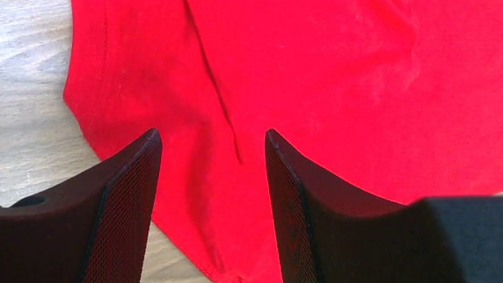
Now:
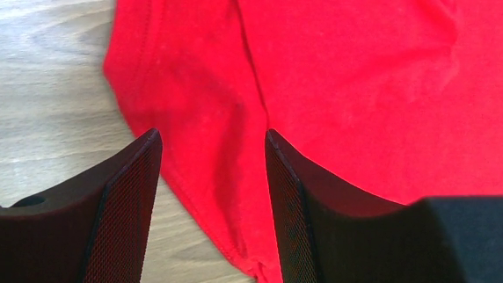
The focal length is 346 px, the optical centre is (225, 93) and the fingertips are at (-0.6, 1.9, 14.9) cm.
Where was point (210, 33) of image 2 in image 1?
[170, 55]
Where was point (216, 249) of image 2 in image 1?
[194, 266]
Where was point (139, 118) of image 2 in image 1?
[104, 142]
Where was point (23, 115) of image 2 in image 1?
out of view
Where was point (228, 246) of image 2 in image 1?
[205, 262]
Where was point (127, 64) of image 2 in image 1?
[88, 91]
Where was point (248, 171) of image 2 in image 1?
[219, 187]
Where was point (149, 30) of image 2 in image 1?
[107, 56]
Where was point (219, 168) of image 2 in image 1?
[190, 186]
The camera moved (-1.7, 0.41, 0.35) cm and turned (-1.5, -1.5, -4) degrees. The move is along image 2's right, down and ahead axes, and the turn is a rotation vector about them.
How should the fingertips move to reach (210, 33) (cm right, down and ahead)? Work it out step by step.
Same point in image 1: (170, 55)
Lens distortion: small
Without the rotation = (170, 55) rotated by (1.5, 1.5, 4) degrees = (182, 43)
Shift in x = 182 - 210 = -28 px
Pixels from centre = 182 - 225 = -43 px
Depth = (focal length × move right - pixels from centre × move ahead) / shift = (346 × (-1.7) - (-43) × 0.35) / (-28) = (-588.2 - (-15.05)) / (-28) = -573.15 / (-28) = 20.5 cm
Right of the camera = (x - centre x) × depth / focal length = (210 - 225) × 20.5 / 346 = -0.9 cm
Down from the camera = (y - centre y) × depth / focal length = (33 - 93) × 20.5 / 346 = -3.6 cm
From the fingertips = (right, down, depth) - fingertips = (-0.9, -3.6, 20.5) - (-0.6, 1.9, 14.9) = (-0.3, -5.5, 5.6) cm
Would closing now pinch that exact spot? no
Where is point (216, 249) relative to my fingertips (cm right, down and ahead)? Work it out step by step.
Same point in image 1: (194, 266)
Lens distortion: small
Without the rotation = (194, 266) rotated by (1.5, 1.5, 4) degrees = (192, 252)
Shift in x = 192 - 216 = -24 px
Pixels from centre = 192 - 225 = -33 px
Depth = (focal length × move right - pixels from centre × move ahead) / shift = (346 × (-1.7) - (-33) × 0.35) / (-24) = (-588.2 - (-11.55)) / (-24) = -576.65 / (-24) = 24.0 cm
Right of the camera = (x - centre x) × depth / focal length = (216 - 225) × 24.0 / 346 = -0.6 cm
Down from the camera = (y - centre y) × depth / focal length = (249 - 93) × 24.0 / 346 = 10.8 cm
From the fingertips = (right, down, depth) - fingertips = (-0.6, 10.8, 24.0) - (-0.6, 1.9, 14.9) = (0.0, 8.9, 9.1) cm
Would closing now pinch that exact spot? no
